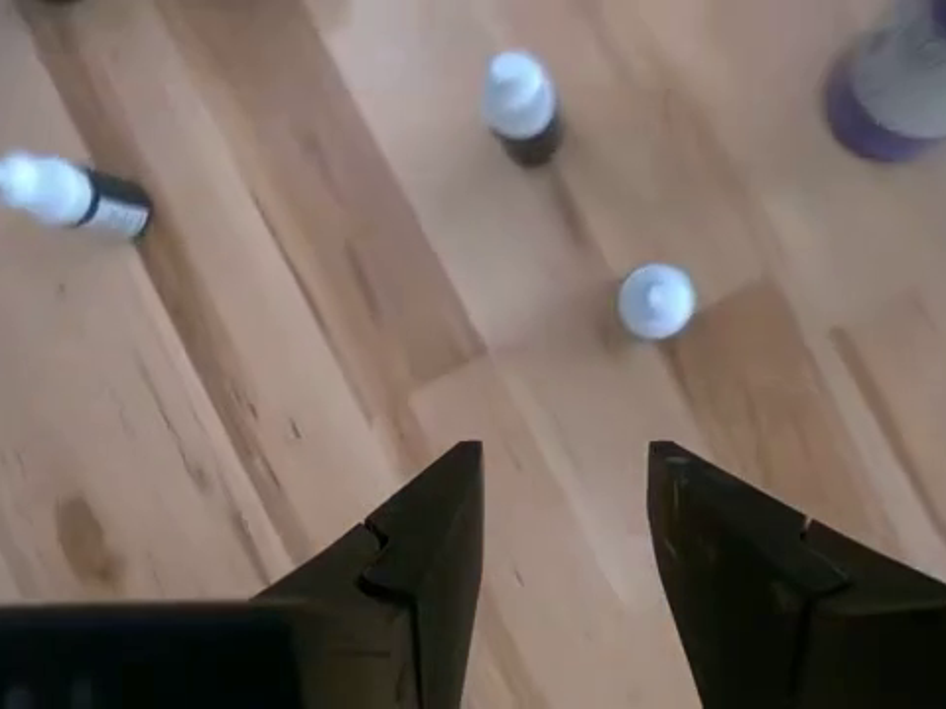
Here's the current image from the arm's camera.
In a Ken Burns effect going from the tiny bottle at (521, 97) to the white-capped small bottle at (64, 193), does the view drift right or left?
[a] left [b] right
[a]
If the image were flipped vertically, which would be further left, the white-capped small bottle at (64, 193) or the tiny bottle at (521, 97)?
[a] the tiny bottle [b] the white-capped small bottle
[b]
